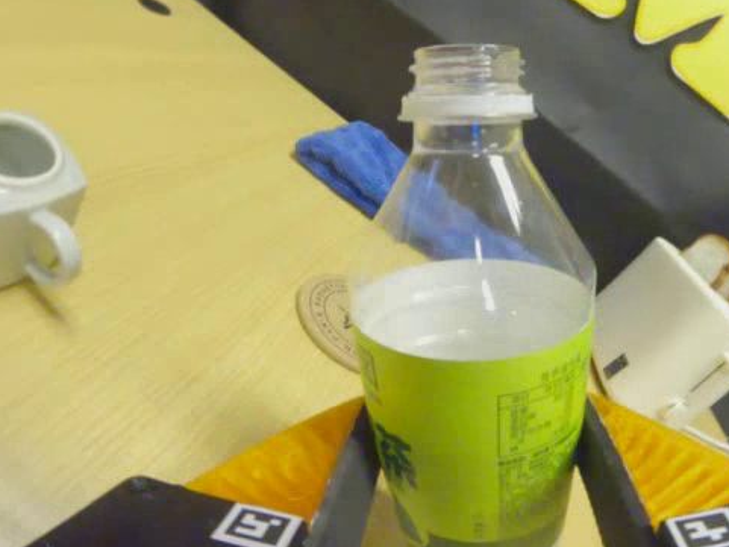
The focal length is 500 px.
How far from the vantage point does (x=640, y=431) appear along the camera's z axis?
10.7 centimetres

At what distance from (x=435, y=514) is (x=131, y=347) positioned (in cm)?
17.4

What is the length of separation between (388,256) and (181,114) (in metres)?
0.42

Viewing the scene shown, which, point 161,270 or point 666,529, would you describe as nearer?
point 666,529

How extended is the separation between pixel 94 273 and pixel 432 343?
0.22 m

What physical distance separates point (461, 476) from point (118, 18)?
696mm

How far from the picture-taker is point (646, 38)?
0.49m

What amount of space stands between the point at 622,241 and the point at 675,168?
0.434 feet

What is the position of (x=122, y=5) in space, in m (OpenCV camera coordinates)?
(-0.397, -0.409, 0.558)

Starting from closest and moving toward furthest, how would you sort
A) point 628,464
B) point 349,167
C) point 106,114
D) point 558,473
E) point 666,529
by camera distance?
point 666,529
point 628,464
point 558,473
point 106,114
point 349,167

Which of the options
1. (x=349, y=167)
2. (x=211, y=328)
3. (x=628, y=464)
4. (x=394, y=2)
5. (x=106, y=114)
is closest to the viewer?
(x=628, y=464)

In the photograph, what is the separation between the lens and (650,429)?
0.11 m

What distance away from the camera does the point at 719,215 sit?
0.51 meters

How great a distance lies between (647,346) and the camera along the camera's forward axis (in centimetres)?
41.1

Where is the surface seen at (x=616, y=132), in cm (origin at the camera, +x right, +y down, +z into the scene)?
(31.9, -20.0, 54.0)

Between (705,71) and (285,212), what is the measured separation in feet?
1.82

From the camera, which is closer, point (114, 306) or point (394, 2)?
point (114, 306)

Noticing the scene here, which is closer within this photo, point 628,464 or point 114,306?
point 628,464

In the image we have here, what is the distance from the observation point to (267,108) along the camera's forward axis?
567 millimetres

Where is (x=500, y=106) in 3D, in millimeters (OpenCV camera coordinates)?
(29, -41, 97)

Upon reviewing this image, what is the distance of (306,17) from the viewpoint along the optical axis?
66.8 centimetres

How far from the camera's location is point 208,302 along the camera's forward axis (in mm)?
284

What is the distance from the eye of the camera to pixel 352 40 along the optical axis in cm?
64.8
